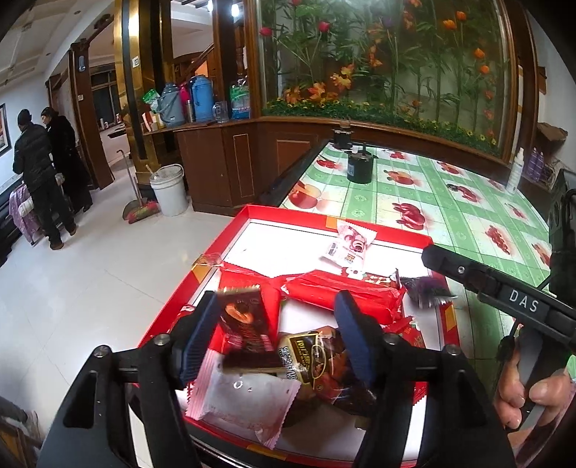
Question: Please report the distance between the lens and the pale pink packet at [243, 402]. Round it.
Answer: 11 cm.

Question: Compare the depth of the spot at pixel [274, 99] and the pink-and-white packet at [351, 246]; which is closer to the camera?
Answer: The pink-and-white packet at [351, 246].

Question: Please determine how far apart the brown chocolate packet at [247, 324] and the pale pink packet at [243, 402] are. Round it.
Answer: 6 cm.

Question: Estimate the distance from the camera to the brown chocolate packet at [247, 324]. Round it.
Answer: 15 cm.

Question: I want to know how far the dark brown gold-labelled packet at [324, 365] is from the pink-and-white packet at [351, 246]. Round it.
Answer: 15 cm.

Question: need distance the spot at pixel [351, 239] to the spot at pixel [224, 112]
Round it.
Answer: 149 cm.

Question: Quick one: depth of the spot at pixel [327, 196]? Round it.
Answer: 42 cm.

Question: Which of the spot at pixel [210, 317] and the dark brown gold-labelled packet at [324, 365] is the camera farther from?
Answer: The dark brown gold-labelled packet at [324, 365].

